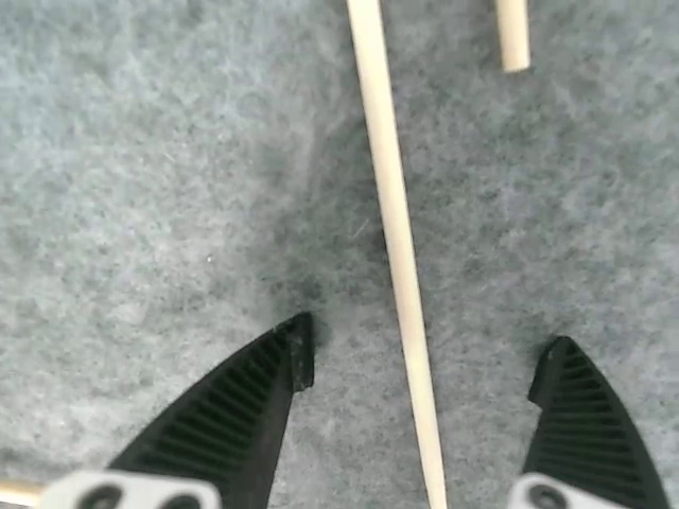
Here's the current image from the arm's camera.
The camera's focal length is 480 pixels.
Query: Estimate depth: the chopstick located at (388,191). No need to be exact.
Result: 4in
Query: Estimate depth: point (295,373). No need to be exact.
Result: 4in
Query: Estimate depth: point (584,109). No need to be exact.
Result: 4in
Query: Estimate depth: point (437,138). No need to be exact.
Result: 4in
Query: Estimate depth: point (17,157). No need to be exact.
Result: 4in
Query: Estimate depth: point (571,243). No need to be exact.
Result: 4in
